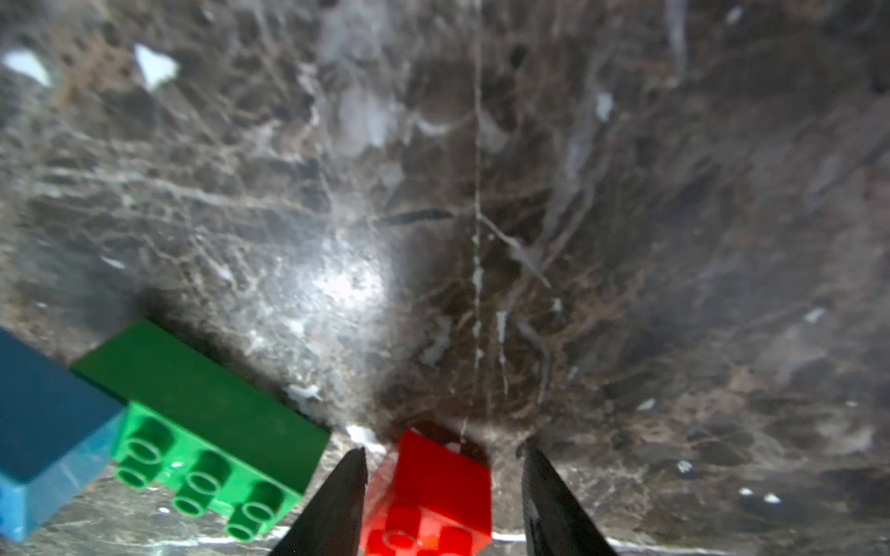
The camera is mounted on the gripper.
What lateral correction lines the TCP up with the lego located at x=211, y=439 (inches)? Looks like 2.5 inches to the left.
